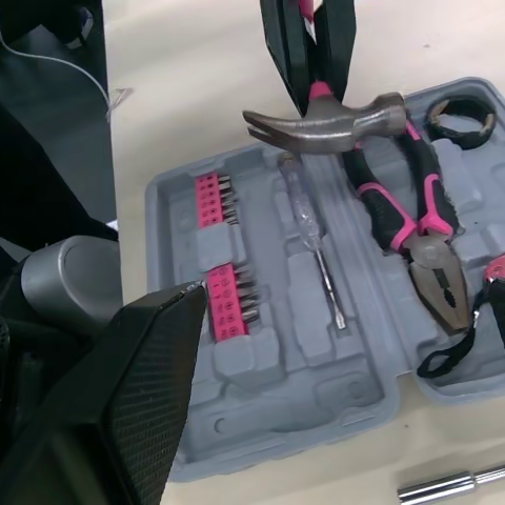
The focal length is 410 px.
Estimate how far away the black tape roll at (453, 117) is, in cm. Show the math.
True size ≈ 4.3 cm
Endpoints: (428, 110), (493, 129)
Size in the image = √((493 − 428)² + (129 − 110)²) = 68 px
Depth = focal length × true size ÷ size in the image = 410 × 4.3 ÷ 68 = 25.9 cm
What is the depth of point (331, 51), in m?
0.19
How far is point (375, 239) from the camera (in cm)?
23.4
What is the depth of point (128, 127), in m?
0.35
